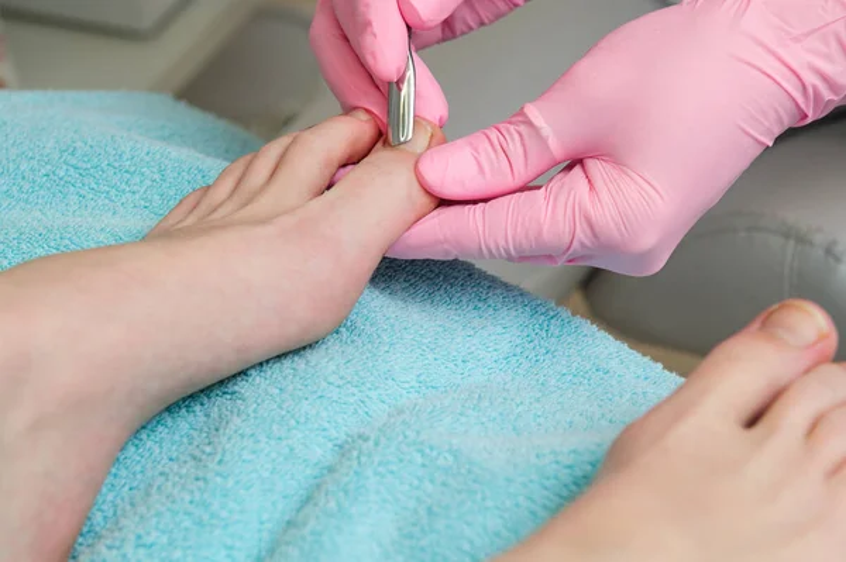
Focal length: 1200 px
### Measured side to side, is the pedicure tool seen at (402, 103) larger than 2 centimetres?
no

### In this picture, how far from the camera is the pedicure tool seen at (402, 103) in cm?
approx. 38.4 centimetres

